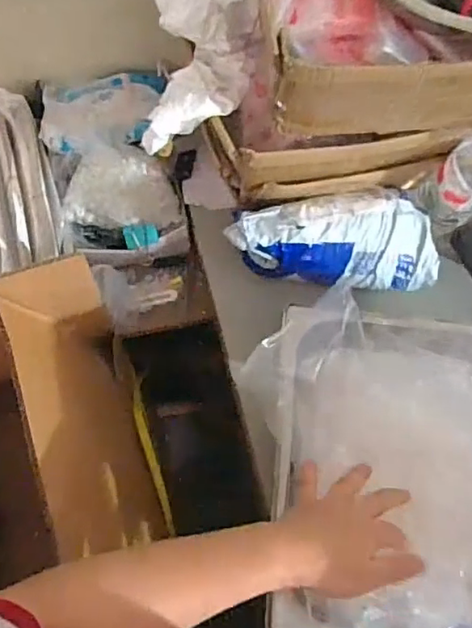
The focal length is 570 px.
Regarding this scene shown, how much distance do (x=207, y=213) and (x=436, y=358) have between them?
0.346 m

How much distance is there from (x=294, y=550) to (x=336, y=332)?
0.222 meters

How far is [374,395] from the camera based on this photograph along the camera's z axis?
585 millimetres

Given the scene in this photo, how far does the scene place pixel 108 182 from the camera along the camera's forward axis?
0.693 meters

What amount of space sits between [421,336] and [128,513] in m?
0.362

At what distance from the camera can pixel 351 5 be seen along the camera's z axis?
0.510m

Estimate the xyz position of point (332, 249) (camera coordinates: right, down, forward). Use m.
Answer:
(0.107, -0.072, 0.652)

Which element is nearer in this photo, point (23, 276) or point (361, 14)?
point (361, 14)

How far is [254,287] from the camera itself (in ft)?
2.462

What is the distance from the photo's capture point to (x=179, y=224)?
2.453 feet

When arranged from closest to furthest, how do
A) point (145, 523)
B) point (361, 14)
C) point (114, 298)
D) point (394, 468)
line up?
1. point (361, 14)
2. point (394, 468)
3. point (145, 523)
4. point (114, 298)

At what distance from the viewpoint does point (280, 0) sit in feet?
1.558

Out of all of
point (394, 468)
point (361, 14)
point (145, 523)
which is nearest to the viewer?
point (361, 14)

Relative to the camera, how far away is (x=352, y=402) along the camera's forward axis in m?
0.586

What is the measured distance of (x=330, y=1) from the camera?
51.0cm

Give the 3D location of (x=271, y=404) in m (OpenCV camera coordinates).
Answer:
(0.035, 0.090, 0.576)

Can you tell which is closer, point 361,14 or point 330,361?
point 361,14

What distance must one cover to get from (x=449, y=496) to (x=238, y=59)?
0.478 meters

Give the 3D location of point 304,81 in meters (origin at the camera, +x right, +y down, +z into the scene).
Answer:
(0.055, -0.192, 0.478)

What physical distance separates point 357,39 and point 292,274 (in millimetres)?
262

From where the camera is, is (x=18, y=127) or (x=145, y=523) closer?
(x=145, y=523)

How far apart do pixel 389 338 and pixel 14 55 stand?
1.974 feet

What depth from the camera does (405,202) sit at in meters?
0.683
